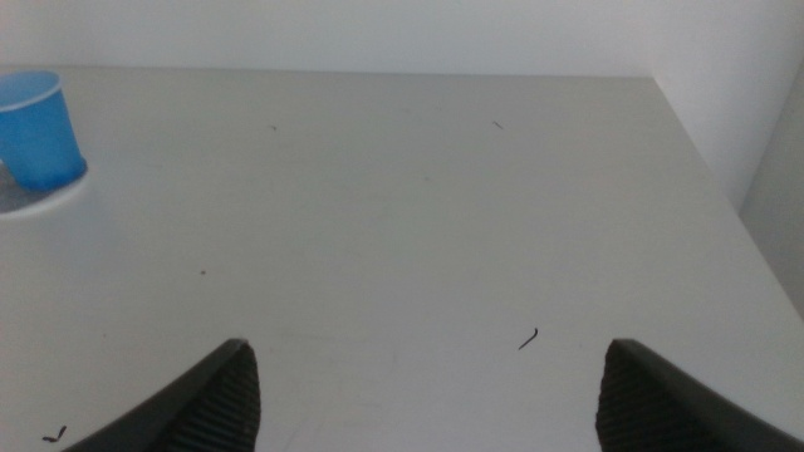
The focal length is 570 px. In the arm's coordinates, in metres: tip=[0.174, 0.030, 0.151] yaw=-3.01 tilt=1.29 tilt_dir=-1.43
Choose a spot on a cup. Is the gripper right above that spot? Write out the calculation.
Cup: pixel (37, 129)
Where the gripper would land: below the image
Gap right in the image ≈ -0.274 m
Gap up in the image ≈ 0.294 m
Image right, in the arm's axes = (cos(yaw), sin(yaw)) = (cos(-3.01), sin(-3.01)) = (-0.991, -0.131)
Image up, in the arm's axes = (-sin(yaw), cos(yaw)) = (0.131, -0.991)
Move = gap right × image right + gap up × image up = -0.274 × (-0.991, -0.131) + 0.294 × (0.131, -0.991) = (0.310, -0.255) m
New position = tip + move = (0.174, 0.030) + (0.310, -0.255) = (0.484, -0.225) m
Distance to move = √(0.310² + (-0.255)²) = 0.401 m
Lined up (within 0.02 m)? 0.401 ≥ 0.02, so no
